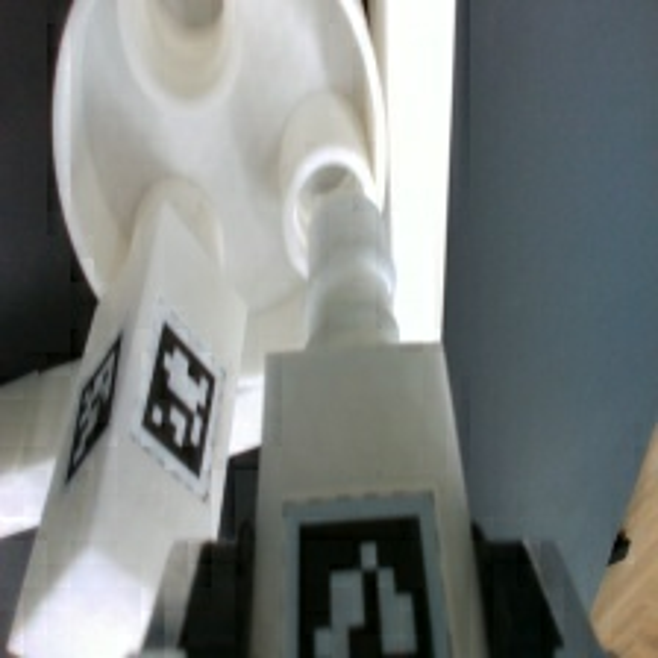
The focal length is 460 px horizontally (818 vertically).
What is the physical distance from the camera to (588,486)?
0.308m

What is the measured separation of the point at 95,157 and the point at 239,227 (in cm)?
4.7

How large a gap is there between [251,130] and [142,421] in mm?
65

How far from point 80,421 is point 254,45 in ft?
0.262

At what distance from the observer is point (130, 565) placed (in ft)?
0.359

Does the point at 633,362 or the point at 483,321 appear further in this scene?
the point at 633,362

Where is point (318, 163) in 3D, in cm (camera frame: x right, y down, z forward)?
(-0.5, -2.8, 14.3)

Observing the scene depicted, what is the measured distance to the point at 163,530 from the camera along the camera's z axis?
0.117 metres

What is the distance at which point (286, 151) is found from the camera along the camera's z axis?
0.497 ft

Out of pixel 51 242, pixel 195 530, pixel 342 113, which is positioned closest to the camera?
pixel 195 530

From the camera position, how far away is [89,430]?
122 mm

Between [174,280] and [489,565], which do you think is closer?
[489,565]

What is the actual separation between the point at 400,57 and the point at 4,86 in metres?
0.129

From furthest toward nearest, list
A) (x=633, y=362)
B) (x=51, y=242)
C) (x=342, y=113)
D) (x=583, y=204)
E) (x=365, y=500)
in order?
(x=633, y=362), (x=583, y=204), (x=51, y=242), (x=342, y=113), (x=365, y=500)

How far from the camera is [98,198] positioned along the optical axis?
15.1 cm

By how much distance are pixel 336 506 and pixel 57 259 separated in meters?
0.155

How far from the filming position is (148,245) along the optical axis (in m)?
0.135

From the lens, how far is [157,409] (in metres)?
0.123

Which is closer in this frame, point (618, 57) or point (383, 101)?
point (383, 101)

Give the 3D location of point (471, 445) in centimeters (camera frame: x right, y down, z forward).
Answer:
(8.0, 4.0, 27.0)

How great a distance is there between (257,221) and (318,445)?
99mm

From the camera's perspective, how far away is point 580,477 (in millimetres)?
302

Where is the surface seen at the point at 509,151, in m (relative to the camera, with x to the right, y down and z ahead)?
(0.073, -0.040, 0.193)
